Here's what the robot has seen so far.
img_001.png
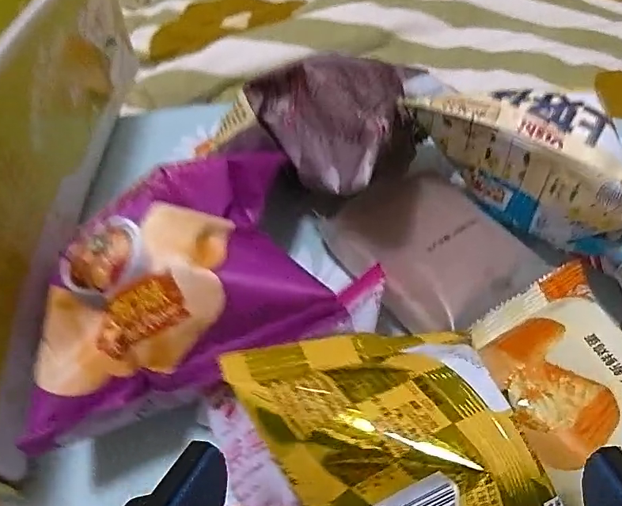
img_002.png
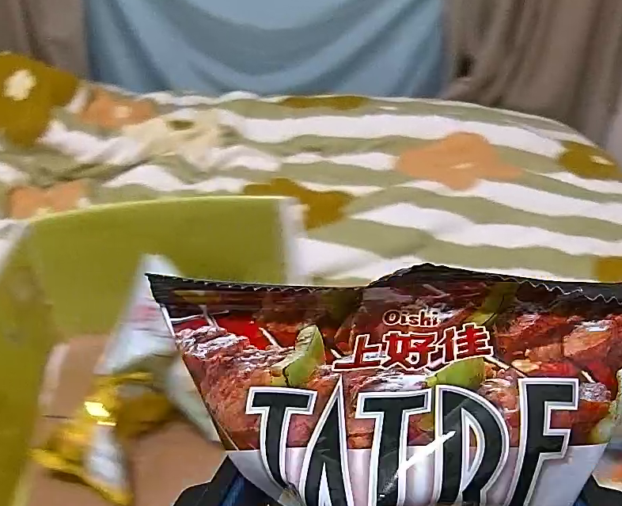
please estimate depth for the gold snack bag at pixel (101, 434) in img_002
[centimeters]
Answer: 33.1 cm
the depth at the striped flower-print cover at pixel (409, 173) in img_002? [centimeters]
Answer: 105.4 cm
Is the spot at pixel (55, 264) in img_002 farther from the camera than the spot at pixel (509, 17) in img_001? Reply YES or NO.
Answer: NO
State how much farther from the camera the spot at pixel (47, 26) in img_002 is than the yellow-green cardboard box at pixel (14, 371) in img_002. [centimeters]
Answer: 82.6 cm
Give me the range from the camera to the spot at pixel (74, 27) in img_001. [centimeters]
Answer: 24.5 cm
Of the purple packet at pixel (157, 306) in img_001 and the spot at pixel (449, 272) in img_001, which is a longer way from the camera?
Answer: The spot at pixel (449, 272) in img_001
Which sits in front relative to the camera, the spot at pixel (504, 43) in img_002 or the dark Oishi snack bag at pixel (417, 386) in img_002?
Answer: The dark Oishi snack bag at pixel (417, 386) in img_002
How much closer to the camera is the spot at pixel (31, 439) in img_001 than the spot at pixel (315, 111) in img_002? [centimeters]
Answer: 109.2 cm
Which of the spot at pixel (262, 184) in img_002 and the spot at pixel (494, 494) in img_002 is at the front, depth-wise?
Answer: The spot at pixel (494, 494) in img_002
